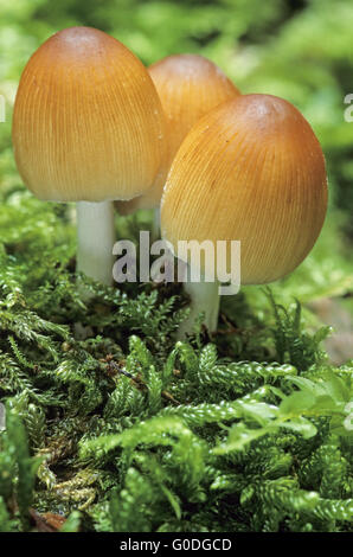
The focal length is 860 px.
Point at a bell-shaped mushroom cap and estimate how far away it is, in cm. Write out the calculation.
Location: (249, 185)
Edges: (244, 95), (256, 282)
Size in the image = √((256 − 244)² + (282 − 95)²) = 187 px
True size ≈ 2.7 cm
Depth = focal length × true size ÷ size in the image = 860 × 2.7 ÷ 187 = 12.4 cm
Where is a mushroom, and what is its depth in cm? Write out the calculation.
Location: (87, 134)
Edges: (79, 27), (101, 281)
Size in the image = √((101 − 79)² + (281 − 27)²) = 255 px
True size ≈ 3.8 cm
Depth = focal length × true size ÷ size in the image = 860 × 3.8 ÷ 255 = 12.8 cm
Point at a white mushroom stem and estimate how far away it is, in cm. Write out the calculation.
Location: (95, 239)
Edges: (94, 203), (98, 281)
Size in the image = √((98 − 94)² + (281 − 203)²) = 78 px
True size ≈ 1.3 cm
Depth = focal length × true size ÷ size in the image = 860 × 1.3 ÷ 78 = 14.3 cm
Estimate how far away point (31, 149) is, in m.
0.129
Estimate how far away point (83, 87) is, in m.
0.125
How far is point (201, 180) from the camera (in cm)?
12.3
